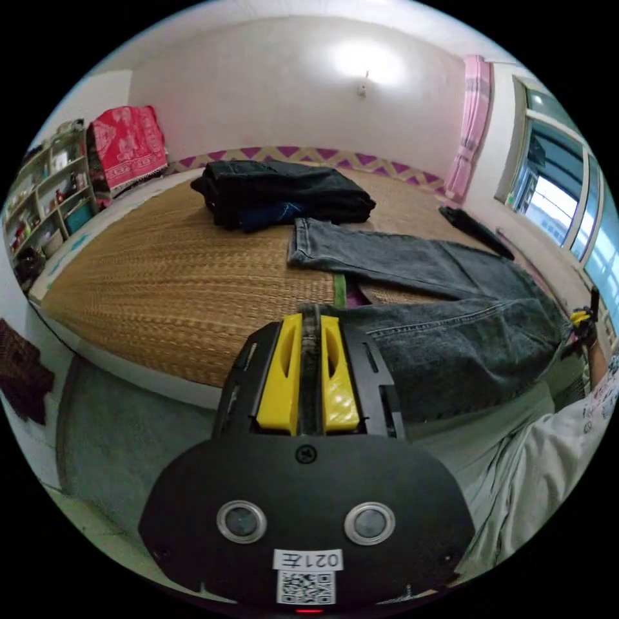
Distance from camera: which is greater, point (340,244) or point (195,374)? Point (340,244) sits farther back.
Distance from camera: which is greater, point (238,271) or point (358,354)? Point (238,271) sits farther back.
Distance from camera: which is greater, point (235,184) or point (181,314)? Point (235,184) sits farther back.
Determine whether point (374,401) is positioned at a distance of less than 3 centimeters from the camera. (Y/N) N.
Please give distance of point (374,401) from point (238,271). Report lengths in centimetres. 22.9 centimeters
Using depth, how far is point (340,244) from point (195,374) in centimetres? About 29.5 centimeters, straight-line.
